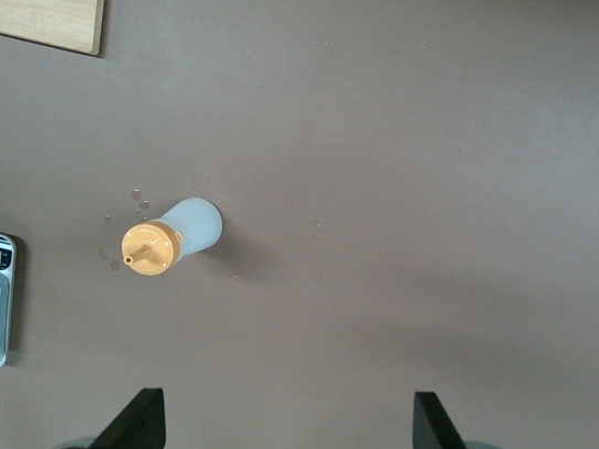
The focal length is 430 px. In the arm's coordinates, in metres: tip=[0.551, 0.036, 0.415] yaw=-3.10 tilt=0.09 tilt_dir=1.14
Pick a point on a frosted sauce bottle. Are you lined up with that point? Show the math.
Frosted sauce bottle: at (155, 244)
Where the gripper would land: (322, 229)
Error right in the picture ≈ -0.160 m
Error up in the picture ≈ 0.012 m (as if seen from straight overhead; perspective puts the point's pixel below the landing spot)
Picture right, in the arm's axes = (cos(yaw), sin(yaw)) = (cos(-3.10), sin(-3.10)) = (-0.999, -0.042)
Picture up, in the arm's axes = (-sin(yaw), cos(yaw)) = (0.042, -0.999)
Move = error right × picture right + error up × picture up = -0.160 × (-0.999, -0.042) + 0.012 × (0.042, -0.999) = (0.160, -0.005) m
New position = tip + move = (0.551, 0.036) + (0.160, -0.005) = (0.711, 0.031) m
Distance to move = √(0.160² + (-0.005)²) = 0.160 m
Lined up (within 0.02 m)? 0.160 ≥ 0.02, so no
